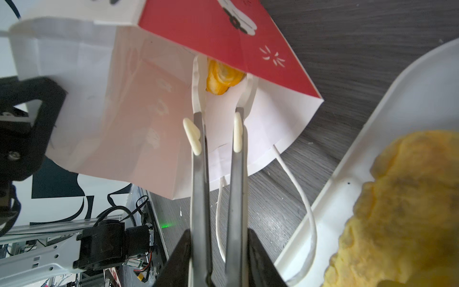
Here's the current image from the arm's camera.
The fingertips would come level with the croissant located at column 223, row 78 after a forward move of 170 mm.
In the wrist camera frame, the gripper points at the croissant located at column 223, row 78 by going up.
